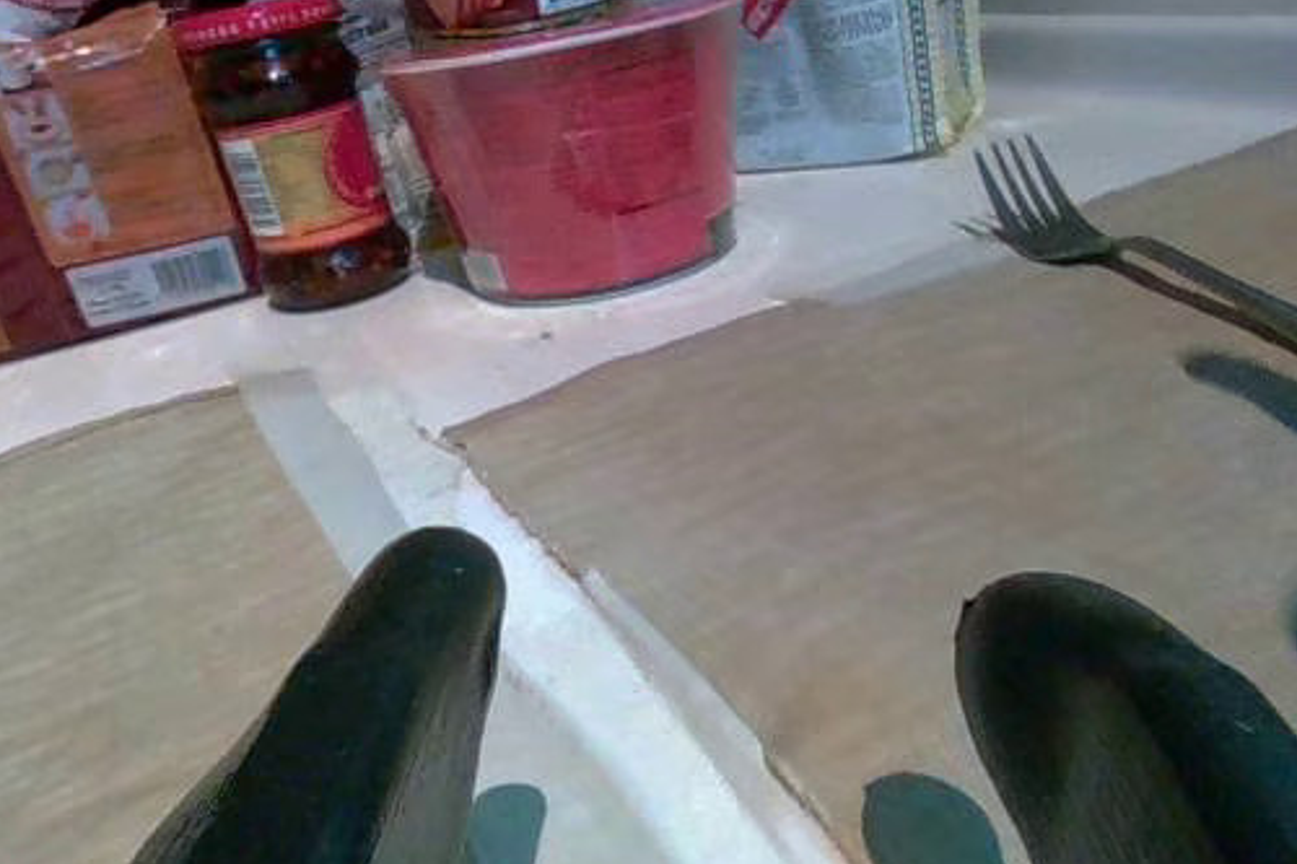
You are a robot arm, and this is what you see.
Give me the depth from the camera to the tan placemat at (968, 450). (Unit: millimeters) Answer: about 225 mm
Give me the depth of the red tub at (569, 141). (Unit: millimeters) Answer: about 333 mm
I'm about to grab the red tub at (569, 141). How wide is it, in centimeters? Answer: about 10.6 cm
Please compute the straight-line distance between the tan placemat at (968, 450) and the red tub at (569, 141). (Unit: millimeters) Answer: about 179 mm
